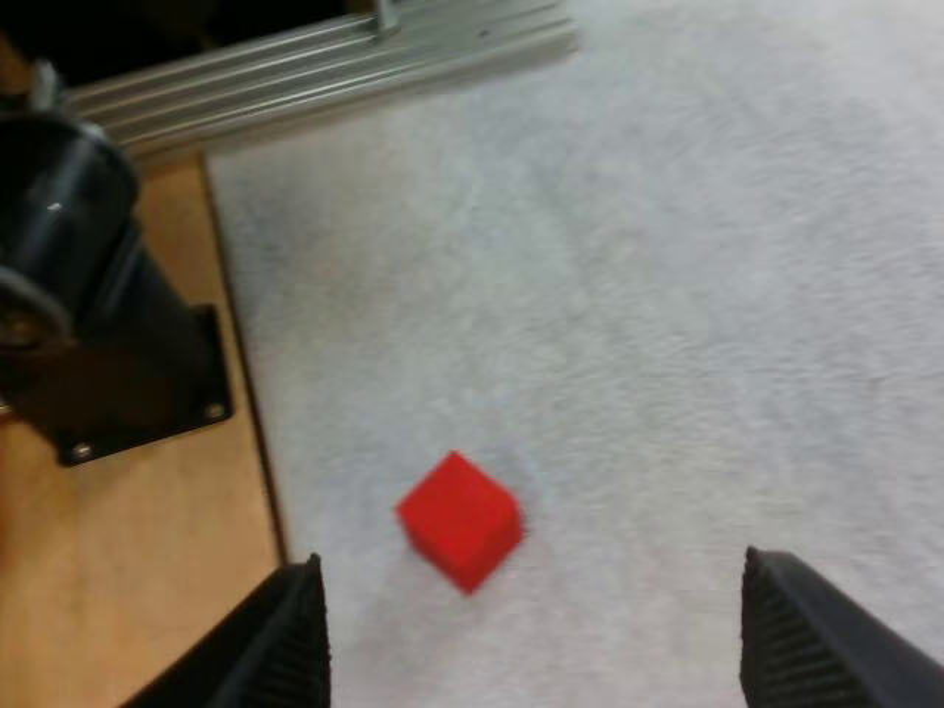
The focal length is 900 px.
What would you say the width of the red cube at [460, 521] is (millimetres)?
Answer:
I'd say 52 millimetres.
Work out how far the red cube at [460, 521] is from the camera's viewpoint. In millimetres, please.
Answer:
Close to 379 millimetres.
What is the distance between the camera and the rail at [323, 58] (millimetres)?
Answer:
The rail at [323, 58] sits about 596 millimetres away.
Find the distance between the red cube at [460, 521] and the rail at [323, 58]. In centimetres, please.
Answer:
I'd say 35.9 centimetres.
